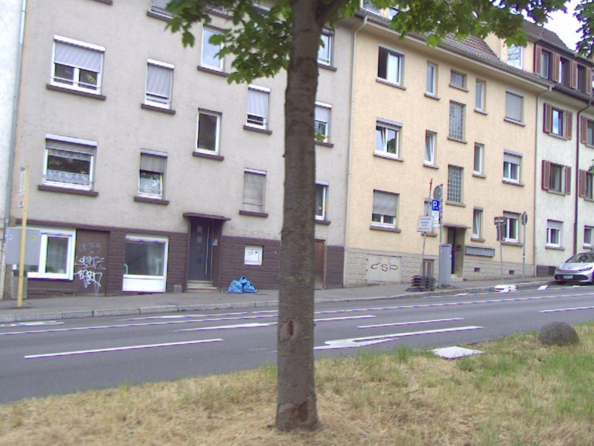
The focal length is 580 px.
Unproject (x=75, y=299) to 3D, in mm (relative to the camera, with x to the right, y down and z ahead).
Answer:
(-5909, 1963, 14958)

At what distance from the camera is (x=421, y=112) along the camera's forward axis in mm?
26762

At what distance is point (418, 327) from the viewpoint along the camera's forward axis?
33.4ft

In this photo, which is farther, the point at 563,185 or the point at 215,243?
the point at 563,185

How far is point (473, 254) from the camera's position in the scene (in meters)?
28.7

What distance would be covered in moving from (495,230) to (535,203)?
8305 mm

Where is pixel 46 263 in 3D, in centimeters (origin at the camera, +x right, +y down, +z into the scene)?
(-764, 118, 1698)

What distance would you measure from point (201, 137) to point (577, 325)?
53.3 ft

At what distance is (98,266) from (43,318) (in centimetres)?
574

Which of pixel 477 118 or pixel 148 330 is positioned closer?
pixel 148 330

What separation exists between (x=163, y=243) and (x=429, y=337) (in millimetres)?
12647

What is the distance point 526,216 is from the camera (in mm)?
31449

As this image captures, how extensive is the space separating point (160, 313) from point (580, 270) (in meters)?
22.3

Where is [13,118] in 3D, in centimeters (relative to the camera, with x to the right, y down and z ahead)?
(-827, -293, 1620)

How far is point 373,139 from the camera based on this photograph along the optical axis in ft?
93.2

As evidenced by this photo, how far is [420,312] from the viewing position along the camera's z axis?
42.1ft

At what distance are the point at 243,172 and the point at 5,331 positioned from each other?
12241 millimetres

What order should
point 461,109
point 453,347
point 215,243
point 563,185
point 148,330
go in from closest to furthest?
1. point 453,347
2. point 148,330
3. point 215,243
4. point 461,109
5. point 563,185

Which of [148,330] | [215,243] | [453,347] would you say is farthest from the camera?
[215,243]

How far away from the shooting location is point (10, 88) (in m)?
16.2

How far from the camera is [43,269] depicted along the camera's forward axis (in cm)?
1664

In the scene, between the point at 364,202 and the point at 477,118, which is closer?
the point at 364,202

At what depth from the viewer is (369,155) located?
2472cm
